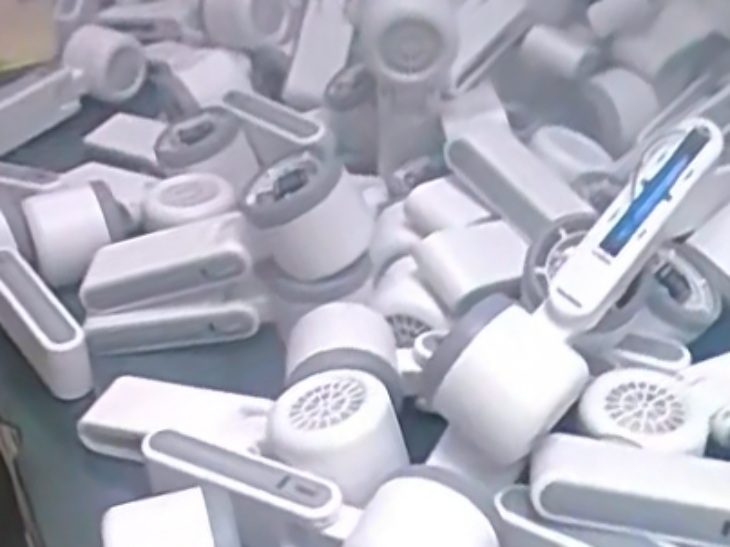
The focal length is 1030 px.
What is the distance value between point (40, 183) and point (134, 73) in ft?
0.64

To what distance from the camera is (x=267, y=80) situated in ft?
2.54

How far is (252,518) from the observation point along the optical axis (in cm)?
45.9

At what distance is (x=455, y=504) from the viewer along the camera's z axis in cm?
42.3

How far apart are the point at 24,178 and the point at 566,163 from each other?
13.75 inches

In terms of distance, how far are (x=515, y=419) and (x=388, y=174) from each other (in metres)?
0.25

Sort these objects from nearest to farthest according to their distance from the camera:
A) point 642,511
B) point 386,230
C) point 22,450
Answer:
point 642,511
point 22,450
point 386,230

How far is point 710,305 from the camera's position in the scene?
1.806ft

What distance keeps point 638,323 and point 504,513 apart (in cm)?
13.6

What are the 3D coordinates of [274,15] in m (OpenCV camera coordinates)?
(-0.072, -0.204, 0.813)

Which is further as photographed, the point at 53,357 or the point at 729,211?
the point at 729,211

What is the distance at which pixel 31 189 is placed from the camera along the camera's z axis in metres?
0.64

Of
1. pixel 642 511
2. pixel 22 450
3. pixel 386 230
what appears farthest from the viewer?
pixel 386 230

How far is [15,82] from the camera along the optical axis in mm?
731

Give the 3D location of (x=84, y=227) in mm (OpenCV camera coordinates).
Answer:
(-172, -28, 626)

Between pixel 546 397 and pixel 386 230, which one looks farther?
pixel 386 230

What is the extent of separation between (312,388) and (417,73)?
213 millimetres

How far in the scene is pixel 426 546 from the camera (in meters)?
0.42

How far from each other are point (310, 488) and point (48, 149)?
38.5cm

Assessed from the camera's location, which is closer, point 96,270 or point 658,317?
point 658,317

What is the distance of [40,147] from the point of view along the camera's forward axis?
71.9 cm

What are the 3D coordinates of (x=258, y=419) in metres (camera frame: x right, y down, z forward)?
(-0.052, 0.071, 0.500)

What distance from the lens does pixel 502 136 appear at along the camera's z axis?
0.61 metres
